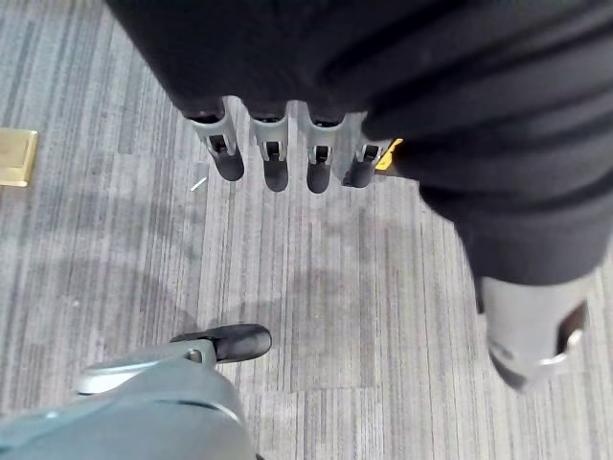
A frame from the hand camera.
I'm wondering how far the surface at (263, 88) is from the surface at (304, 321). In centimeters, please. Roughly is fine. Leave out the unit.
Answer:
58
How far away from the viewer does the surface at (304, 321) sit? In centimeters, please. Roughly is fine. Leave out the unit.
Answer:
62
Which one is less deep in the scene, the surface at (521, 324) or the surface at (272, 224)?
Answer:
surface at (521, 324)
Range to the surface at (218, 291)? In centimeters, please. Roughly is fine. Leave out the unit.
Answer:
59
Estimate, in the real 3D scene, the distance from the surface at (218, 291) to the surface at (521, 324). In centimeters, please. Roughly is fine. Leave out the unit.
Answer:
57
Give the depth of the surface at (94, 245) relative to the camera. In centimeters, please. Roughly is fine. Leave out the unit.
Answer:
56
